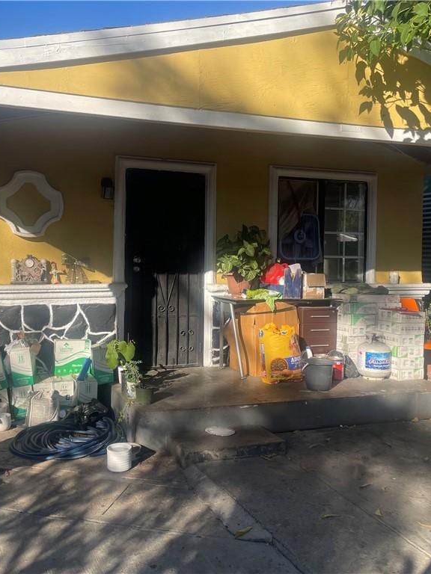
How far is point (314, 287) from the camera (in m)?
6.777
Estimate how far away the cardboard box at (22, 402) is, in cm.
589.5
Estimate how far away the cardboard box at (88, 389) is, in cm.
611.7
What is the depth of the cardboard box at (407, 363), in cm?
648.8
